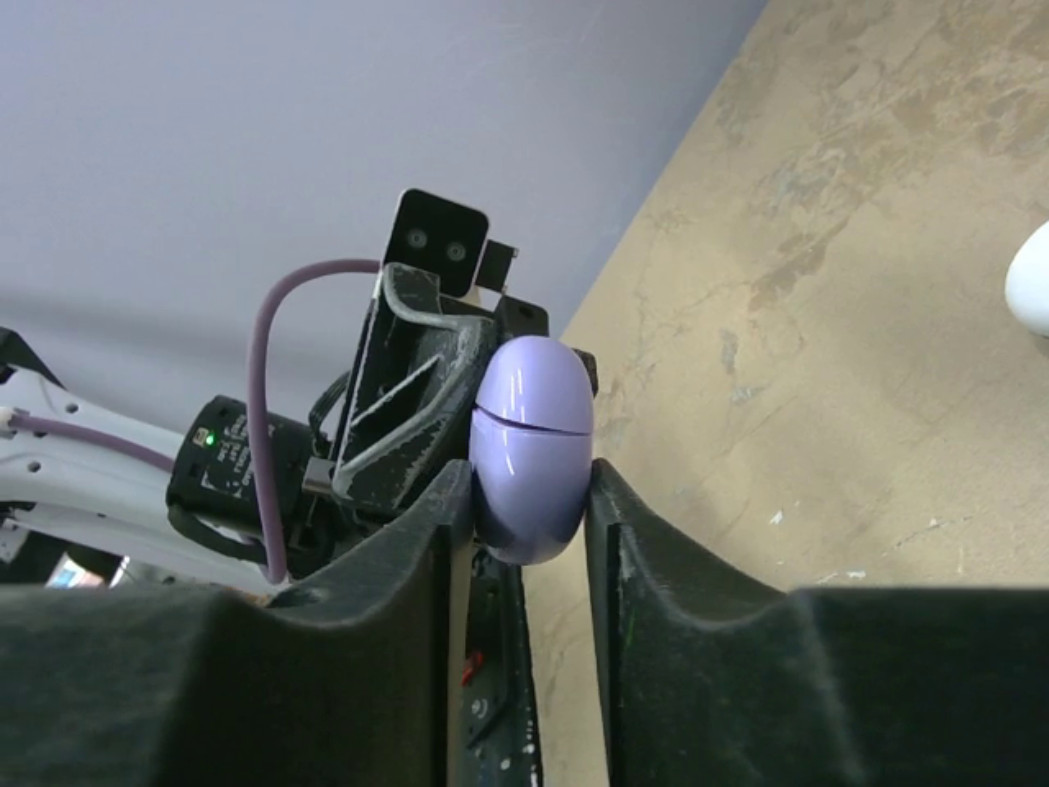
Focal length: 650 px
Confirm or deny: the lilac round case is wider than 1 cm. Yes or no? Yes
What is the distance between the camera and the lilac round case? A rough figure will do. Reply in plain English. The depth of the lilac round case is 12 cm.
How much does the lilac round case measure along its longest side? A rough figure will do. Reply in plain English. At full length, the lilac round case measures close to 5 cm.
